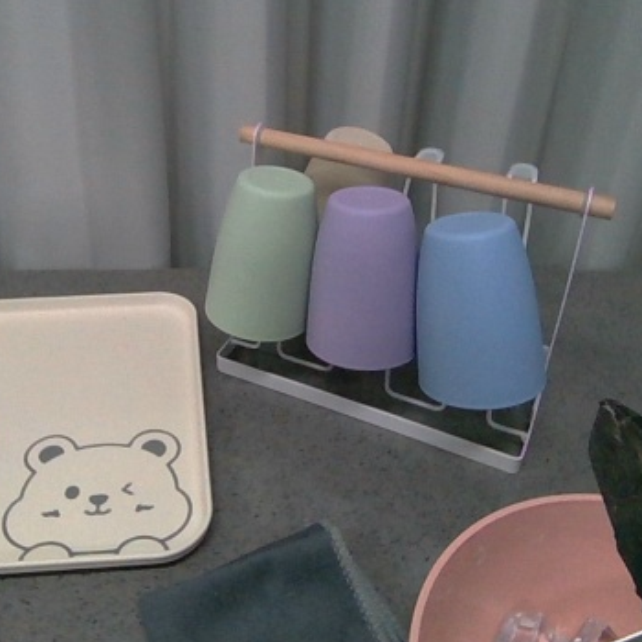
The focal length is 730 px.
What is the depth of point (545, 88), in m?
0.65
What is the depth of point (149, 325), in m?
0.62
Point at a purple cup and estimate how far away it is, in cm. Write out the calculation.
Location: (367, 237)
Edges: (359, 369), (364, 186)
Span in the image = √((364 − 359)² + (369 − 186)²) = 183 px
True span ≈ 11.7 cm
Distance = focal length × true span ÷ span in the image = 730 × 11.7 ÷ 183 = 46.7 cm
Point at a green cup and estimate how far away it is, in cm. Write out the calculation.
Location: (261, 265)
Edges: (252, 340), (272, 166)
Span in the image = √((272 − 252)² + (340 − 166)²) = 175 px
True span ≈ 12.1 cm
Distance = focal length × true span ÷ span in the image = 730 × 12.1 ÷ 175 = 50.5 cm
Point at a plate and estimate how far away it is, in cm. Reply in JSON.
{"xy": [87, 382], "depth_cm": 55.2}
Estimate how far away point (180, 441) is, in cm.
49.5
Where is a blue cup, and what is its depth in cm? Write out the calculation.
Location: (481, 345)
Edges: (474, 214), (484, 408)
Span in the image = √((484 − 474)² + (408 − 214)²) = 194 px
True span ≈ 11.6 cm
Distance = focal length × true span ÷ span in the image = 730 × 11.6 ÷ 194 = 43.6 cm
